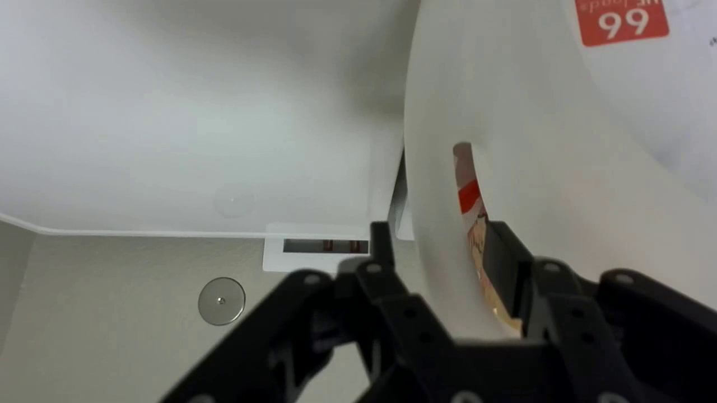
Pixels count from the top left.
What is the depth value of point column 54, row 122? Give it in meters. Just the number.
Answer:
0.399
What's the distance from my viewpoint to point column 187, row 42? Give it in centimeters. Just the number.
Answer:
28.5
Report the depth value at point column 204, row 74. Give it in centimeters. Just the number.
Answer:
32.1
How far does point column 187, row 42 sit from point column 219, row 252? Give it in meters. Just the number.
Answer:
0.666
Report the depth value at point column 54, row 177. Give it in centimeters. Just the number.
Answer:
53.8
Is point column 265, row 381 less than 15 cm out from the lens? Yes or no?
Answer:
yes
